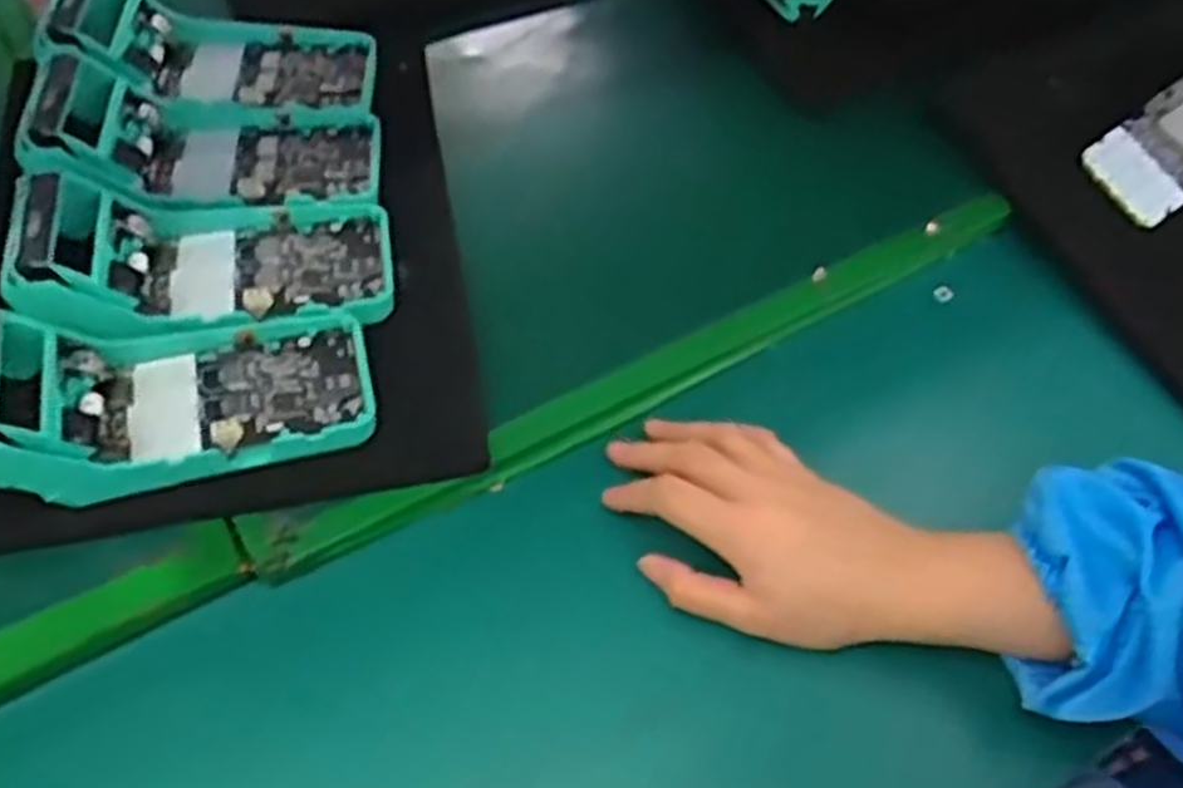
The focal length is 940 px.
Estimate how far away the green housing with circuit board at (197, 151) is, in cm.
51.4
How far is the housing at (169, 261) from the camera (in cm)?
48.0
